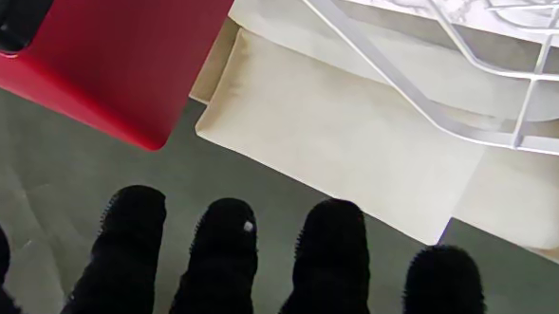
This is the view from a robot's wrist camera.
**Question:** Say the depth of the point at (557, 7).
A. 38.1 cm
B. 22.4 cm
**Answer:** A

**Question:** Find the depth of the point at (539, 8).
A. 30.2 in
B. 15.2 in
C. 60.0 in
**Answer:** B

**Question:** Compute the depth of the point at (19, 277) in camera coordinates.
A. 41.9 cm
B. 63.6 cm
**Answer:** B

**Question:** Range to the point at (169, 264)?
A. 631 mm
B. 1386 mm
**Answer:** A

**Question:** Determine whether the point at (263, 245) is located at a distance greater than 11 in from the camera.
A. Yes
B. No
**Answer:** A

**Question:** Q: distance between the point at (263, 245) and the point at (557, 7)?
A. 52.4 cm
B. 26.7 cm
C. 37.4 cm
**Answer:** C

